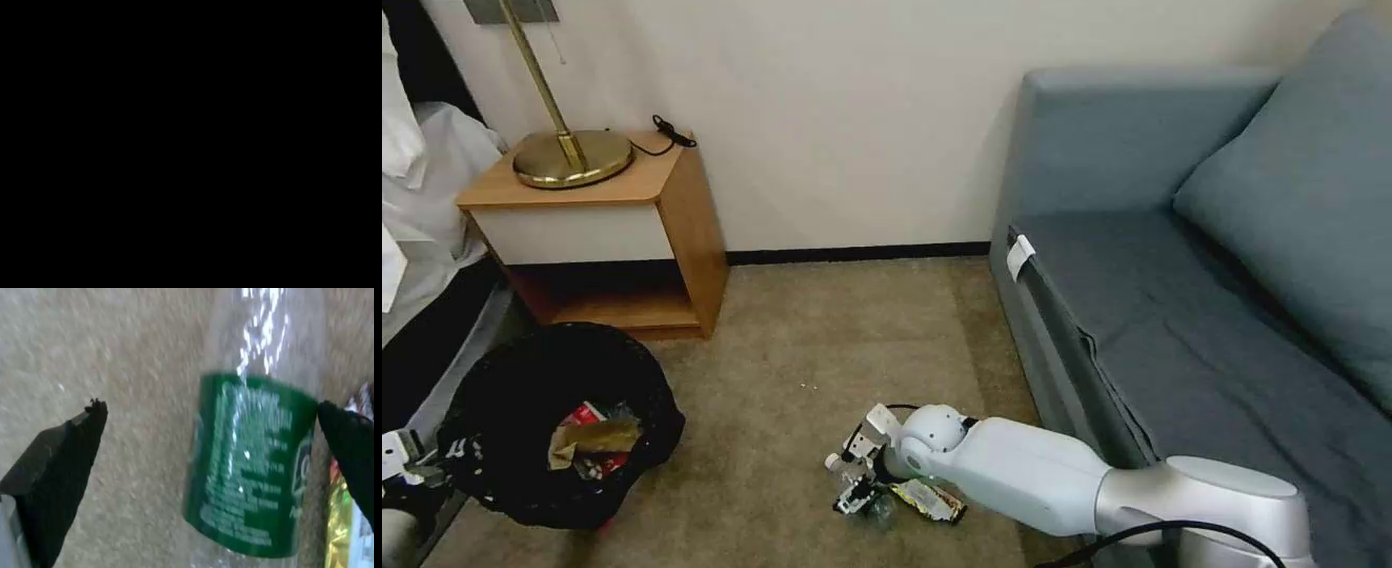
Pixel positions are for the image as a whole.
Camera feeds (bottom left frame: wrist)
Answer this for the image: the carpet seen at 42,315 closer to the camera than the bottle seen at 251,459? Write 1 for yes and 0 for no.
0
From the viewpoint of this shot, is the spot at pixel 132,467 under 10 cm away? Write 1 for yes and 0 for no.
0
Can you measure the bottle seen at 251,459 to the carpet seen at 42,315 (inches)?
6.5 in
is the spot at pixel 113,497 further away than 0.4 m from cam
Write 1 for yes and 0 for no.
0
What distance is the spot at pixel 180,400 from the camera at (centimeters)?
16.9 cm
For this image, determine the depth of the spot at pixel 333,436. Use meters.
0.111 m
